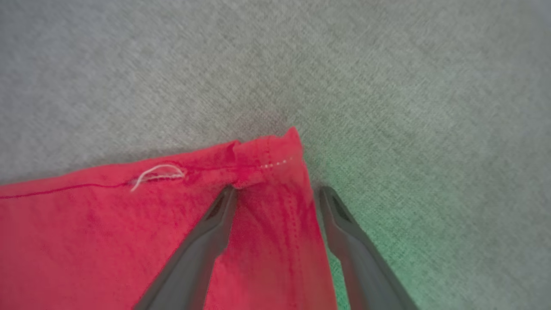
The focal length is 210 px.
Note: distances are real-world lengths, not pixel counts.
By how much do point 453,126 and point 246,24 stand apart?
0.116 metres

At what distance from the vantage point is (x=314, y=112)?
10.9cm

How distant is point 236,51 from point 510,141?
0.139 metres

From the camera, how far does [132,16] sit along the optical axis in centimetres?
11.0

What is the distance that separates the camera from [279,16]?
0.350 feet

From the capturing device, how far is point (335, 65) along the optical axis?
0.354 feet

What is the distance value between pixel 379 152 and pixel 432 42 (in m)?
0.061

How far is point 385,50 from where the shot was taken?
4.16 inches

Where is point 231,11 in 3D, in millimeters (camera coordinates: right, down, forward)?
(-23, -82, 108)

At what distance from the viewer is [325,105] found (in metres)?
0.109

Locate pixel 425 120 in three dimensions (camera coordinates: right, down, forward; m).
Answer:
(0.075, -0.026, 0.106)

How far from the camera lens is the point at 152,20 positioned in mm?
110

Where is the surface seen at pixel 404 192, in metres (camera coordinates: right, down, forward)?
(0.064, 0.011, 0.106)

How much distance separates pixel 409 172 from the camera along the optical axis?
0.107 m

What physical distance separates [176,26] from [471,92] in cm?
15.4

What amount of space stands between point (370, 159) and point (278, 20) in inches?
3.34

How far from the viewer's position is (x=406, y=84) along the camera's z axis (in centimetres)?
10.6
